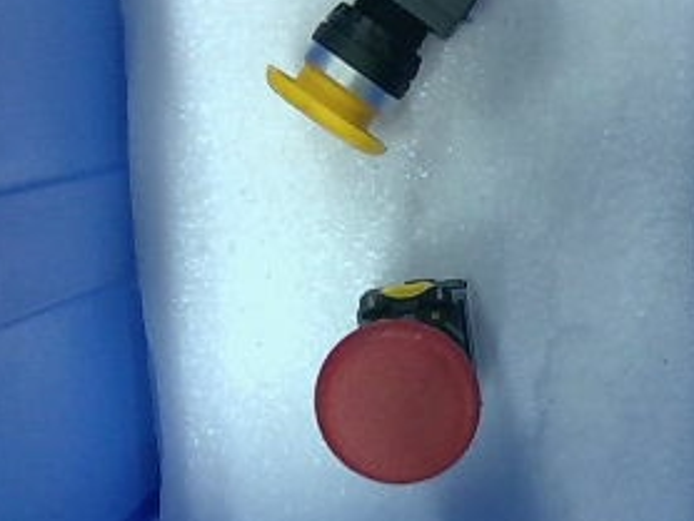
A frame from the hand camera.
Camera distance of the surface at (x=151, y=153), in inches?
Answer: 14 inches.
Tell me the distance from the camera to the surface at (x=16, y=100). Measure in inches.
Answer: 11 inches.
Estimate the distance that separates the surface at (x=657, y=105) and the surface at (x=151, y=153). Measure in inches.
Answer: 6 inches.
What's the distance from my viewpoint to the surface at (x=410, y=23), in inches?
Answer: 12 inches.
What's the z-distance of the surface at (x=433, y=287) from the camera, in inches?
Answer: 12 inches.
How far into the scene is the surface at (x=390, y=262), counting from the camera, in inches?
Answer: 13 inches.
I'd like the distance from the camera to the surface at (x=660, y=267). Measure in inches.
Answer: 13 inches.
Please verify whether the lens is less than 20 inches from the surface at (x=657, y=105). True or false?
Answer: True.
